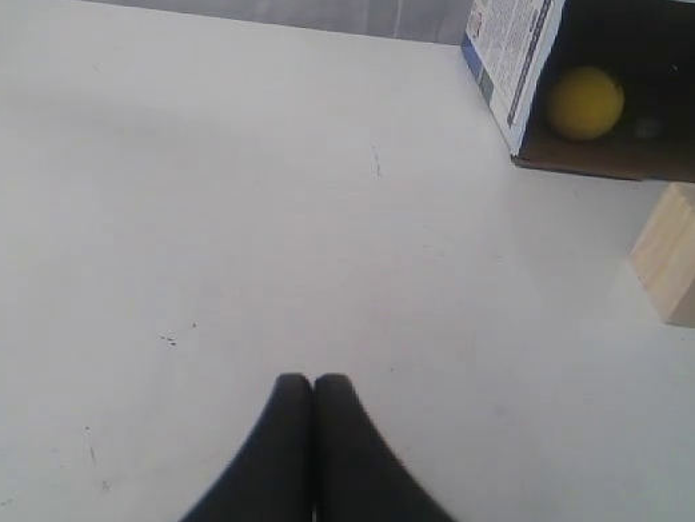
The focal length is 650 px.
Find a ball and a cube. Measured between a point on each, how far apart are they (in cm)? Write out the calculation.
Ball: at (584, 102), depth ≈ 46.8 cm
Cube: at (688, 256), depth ≈ 36.2 cm
Difference in the image plane ≈ 10.8 cm
Depth difference = 46.8 - 36.2 = 10.6 cm
Distance = √(difference in the image plane² + depth difference²) = √(10.8² + 10.6²) = 15.1 cm
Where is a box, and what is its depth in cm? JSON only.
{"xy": [515, 36], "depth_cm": 50.0}
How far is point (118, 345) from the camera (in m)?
0.313
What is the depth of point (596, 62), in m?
0.446
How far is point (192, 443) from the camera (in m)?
0.275
